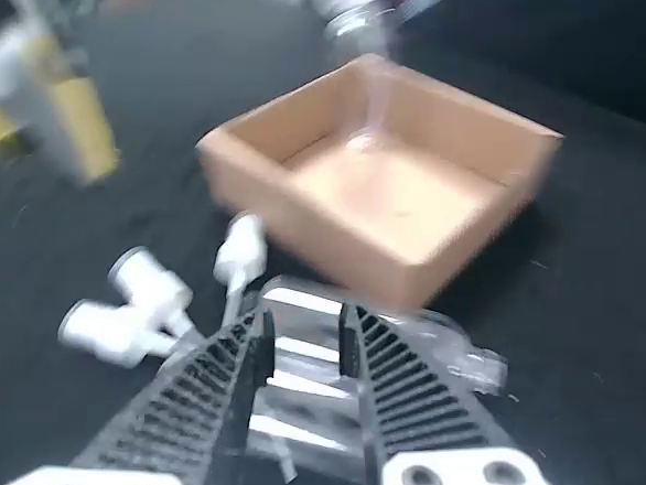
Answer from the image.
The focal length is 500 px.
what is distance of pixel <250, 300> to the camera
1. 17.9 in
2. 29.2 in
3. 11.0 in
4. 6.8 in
3

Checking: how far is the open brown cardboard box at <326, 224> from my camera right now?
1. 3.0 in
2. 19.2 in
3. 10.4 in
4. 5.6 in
3

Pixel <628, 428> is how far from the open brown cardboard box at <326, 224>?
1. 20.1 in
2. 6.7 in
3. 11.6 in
2

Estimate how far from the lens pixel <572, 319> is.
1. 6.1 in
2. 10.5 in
2

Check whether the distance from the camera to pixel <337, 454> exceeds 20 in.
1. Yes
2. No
2

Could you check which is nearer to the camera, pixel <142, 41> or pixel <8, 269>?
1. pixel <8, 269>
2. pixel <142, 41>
1

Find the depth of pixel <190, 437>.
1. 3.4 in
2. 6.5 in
1

